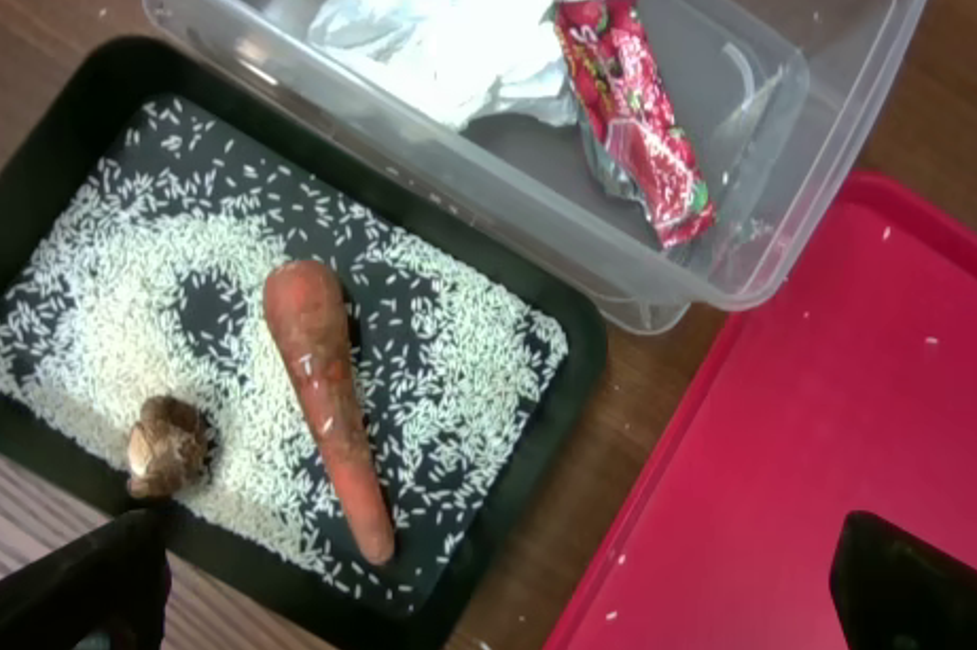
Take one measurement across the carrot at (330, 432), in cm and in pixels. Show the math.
True size: about 13.0 cm
Edges: (294, 264), (354, 539)
Size in the image = sqrt((354 - 294)^2 + (539 - 264)^2) = 281 px
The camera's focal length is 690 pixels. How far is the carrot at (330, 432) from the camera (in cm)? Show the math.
Distance from the camera = focal length * true size / size in the image = 690 * 13.0 / 281 = 31.9 cm
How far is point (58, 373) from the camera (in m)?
0.32
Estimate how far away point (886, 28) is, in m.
0.29
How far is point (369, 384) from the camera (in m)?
0.34
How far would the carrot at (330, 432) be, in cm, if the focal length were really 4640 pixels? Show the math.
Distance from the camera = focal length * true size / size in the image = 4640 * 13.0 / 281 = 214.7 cm
